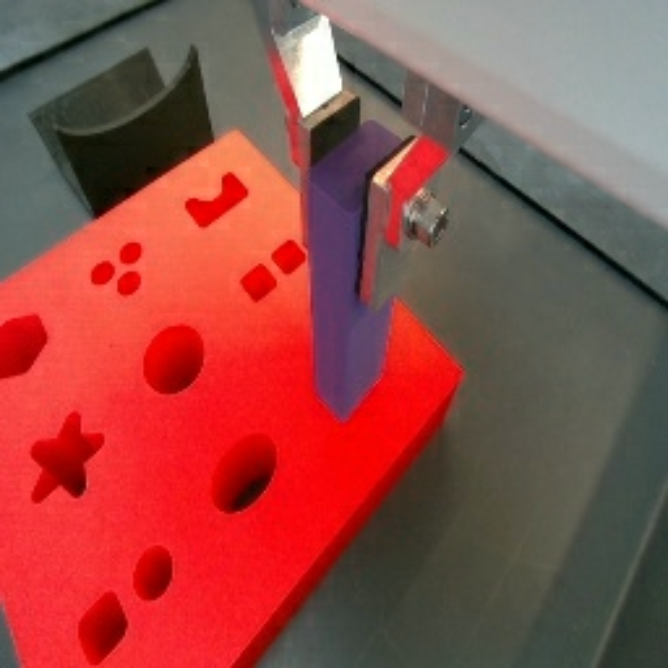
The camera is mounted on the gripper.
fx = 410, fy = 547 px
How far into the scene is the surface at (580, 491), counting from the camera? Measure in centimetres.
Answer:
approximately 25.5cm
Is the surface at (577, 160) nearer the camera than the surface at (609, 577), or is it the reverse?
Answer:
the surface at (577, 160)
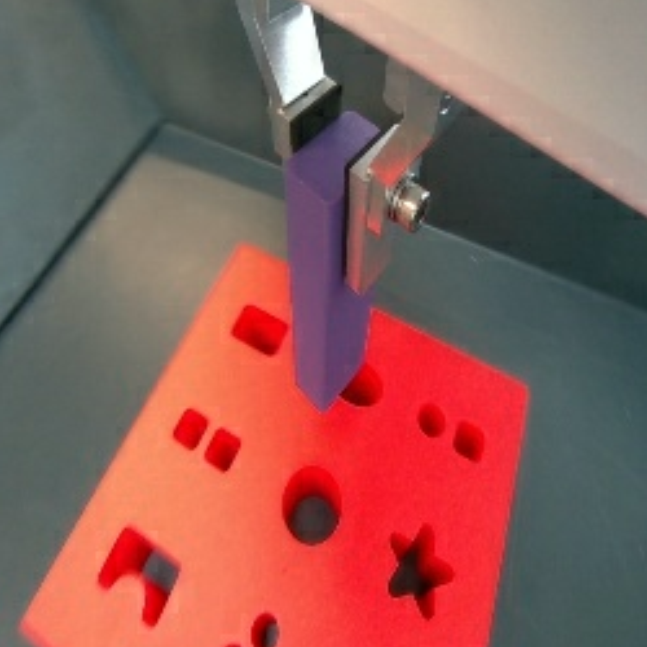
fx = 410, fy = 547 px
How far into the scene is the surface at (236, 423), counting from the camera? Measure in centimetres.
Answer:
approximately 26.2cm
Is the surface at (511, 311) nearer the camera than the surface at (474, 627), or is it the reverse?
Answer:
the surface at (474, 627)
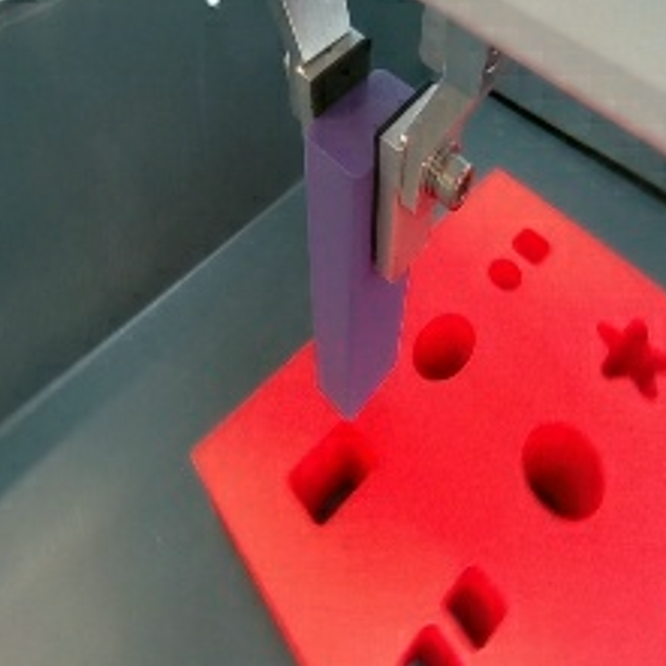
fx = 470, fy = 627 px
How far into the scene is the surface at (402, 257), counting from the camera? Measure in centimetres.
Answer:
approximately 13.7cm
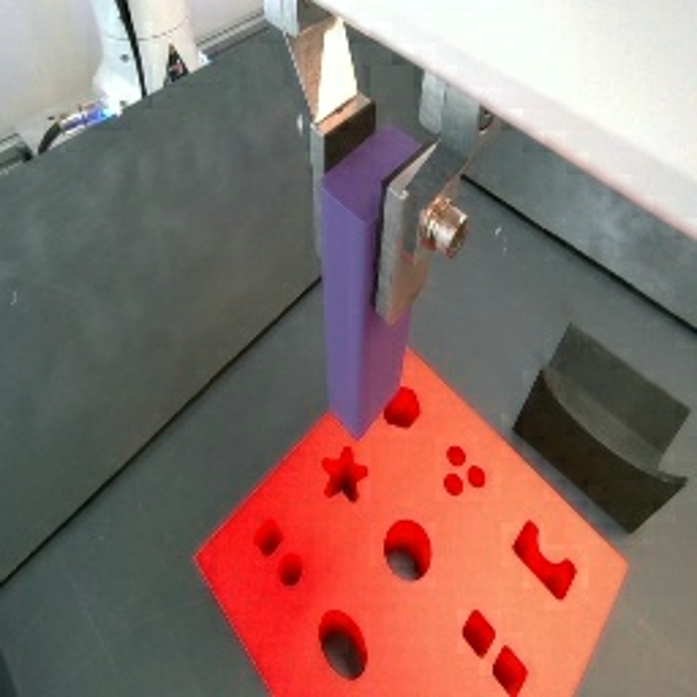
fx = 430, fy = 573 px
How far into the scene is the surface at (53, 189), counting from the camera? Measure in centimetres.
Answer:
approximately 34.7cm
